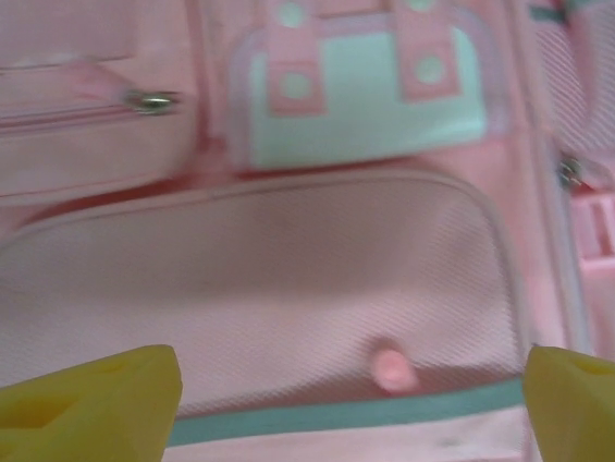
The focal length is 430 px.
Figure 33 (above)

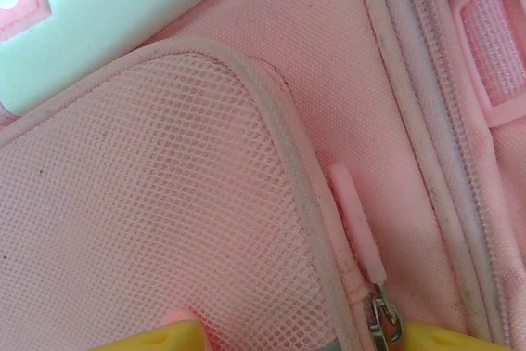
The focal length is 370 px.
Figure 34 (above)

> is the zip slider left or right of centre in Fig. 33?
left
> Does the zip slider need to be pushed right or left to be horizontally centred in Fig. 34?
left
